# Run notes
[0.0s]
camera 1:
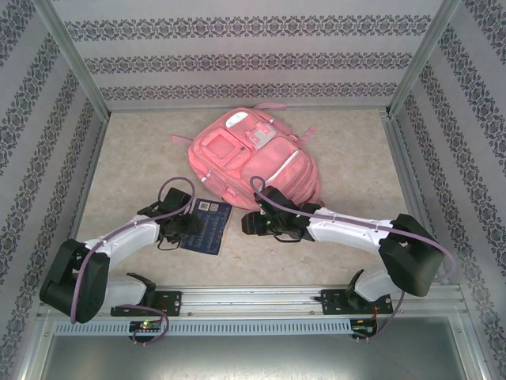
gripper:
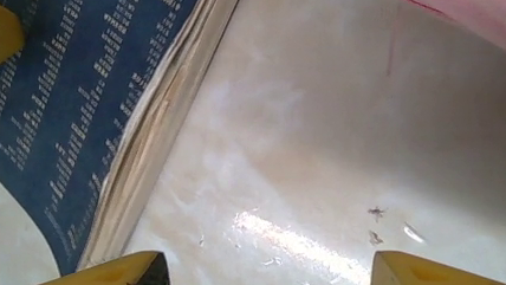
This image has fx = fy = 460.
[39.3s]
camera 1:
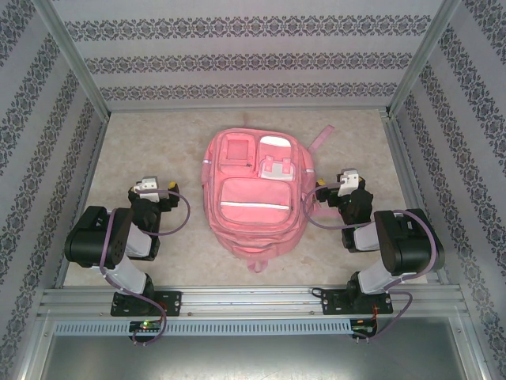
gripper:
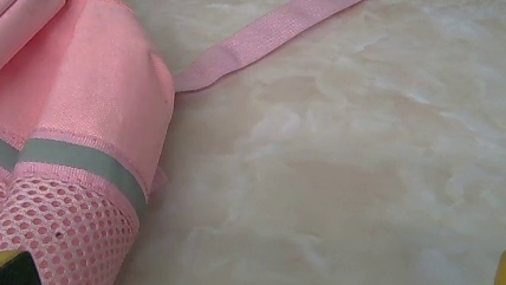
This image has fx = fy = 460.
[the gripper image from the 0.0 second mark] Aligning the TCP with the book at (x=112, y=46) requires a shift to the left.
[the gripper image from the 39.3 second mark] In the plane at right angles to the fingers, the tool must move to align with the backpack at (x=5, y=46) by 3.9 inches to the left and 0.6 inches up.
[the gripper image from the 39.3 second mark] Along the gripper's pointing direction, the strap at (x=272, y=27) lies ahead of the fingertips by 9.5 inches.
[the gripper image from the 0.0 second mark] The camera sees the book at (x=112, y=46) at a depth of 8.0 inches.
